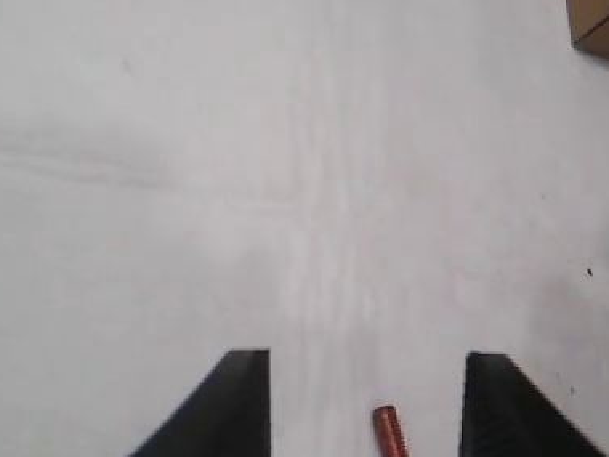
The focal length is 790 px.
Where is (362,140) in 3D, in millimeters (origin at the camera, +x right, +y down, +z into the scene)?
(25, -38, 338)

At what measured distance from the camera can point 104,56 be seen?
299mm

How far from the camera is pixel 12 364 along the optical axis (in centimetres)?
25.0

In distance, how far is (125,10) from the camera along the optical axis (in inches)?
12.22

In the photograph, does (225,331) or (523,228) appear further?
(523,228)

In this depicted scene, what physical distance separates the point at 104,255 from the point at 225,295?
0.043 m

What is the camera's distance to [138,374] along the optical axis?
264 mm

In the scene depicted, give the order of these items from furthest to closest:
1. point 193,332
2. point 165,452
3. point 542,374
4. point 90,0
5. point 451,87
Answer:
point 451,87 > point 542,374 > point 90,0 > point 193,332 > point 165,452

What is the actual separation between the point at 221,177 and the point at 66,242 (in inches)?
2.45

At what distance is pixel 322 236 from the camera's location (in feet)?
1.024

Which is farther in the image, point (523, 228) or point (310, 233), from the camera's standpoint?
point (523, 228)

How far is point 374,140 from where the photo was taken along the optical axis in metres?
0.341

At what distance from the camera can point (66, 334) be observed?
259mm

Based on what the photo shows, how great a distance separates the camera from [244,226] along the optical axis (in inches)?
11.77

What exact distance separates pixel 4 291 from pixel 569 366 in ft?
0.753

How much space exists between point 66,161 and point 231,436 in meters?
0.207

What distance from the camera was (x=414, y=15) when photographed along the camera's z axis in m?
0.379

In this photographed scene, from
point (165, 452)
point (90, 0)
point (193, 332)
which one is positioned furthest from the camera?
point (90, 0)

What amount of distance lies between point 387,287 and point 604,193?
0.483 feet

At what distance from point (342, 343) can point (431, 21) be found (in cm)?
17.4

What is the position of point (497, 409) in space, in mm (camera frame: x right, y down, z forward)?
(24, 22, 96)

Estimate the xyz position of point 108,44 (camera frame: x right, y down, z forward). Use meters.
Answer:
(-0.073, -0.069, 0.302)
